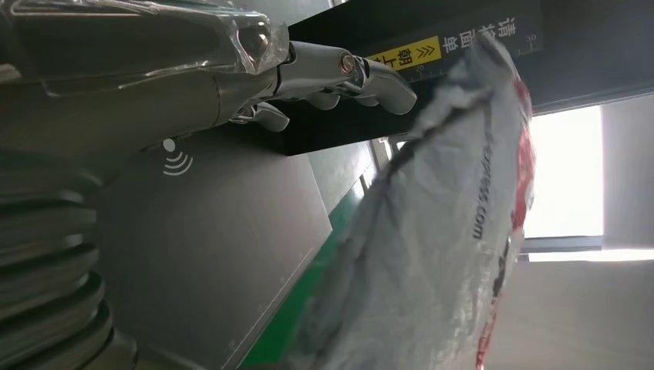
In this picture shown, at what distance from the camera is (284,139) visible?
0.427 meters

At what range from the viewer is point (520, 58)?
0.271 m

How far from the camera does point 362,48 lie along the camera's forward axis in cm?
32.1

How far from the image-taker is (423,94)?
313mm
